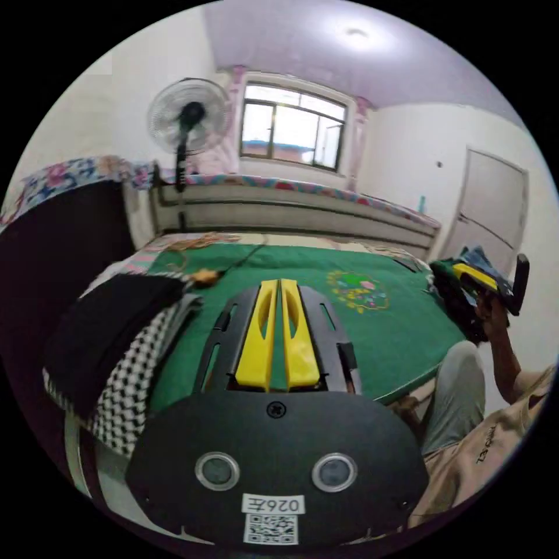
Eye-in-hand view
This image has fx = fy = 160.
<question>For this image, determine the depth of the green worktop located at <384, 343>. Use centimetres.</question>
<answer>37.2 cm from the camera.</answer>
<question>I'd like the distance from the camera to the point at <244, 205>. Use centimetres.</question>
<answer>Looks like 113.9 cm.</answer>
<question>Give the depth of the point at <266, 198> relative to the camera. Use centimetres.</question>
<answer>Its depth is about 114.0 cm.</answer>
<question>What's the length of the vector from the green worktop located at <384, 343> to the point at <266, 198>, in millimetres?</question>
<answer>Around 1183 mm.</answer>
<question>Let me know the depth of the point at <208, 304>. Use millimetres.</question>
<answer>Roughly 423 mm.</answer>
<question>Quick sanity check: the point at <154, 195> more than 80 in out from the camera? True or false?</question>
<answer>False</answer>
